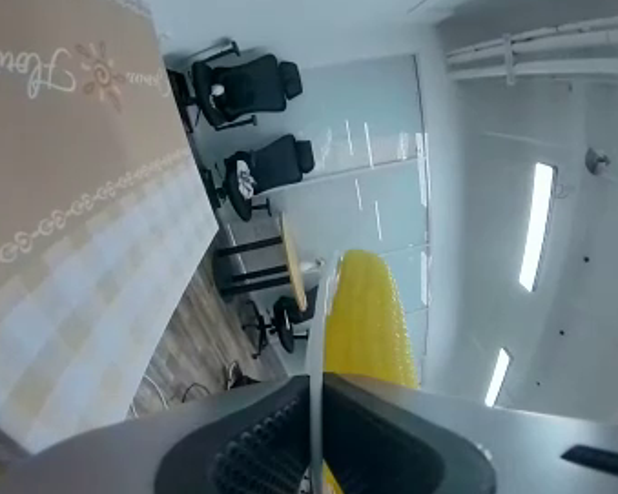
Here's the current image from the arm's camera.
> What's the depth of the spot at pixel (398,256) in this frame, in cm?
343 cm
> What's the depth of the spot at pixel (254,316) in this frame, in cm?
325 cm
> What's the depth of the spot at pixel (394,154) in this frame, in cm?
287 cm
> What's the depth of the spot at pixel (556,294) in this frame, in cm?
258 cm
> What's the depth of the spot at pixel (396,17) in this frame, in cm?
188 cm
> What's the depth of the spot at pixel (309,30) in this frame, in cm?
191 cm
> What distance separates the spot at pixel (103,343) from the camera, in cm?
25 cm
> Measure the spot at pixel (556,294) to the spot at pixel (396,17), straight line. Give it in cm.
341 cm
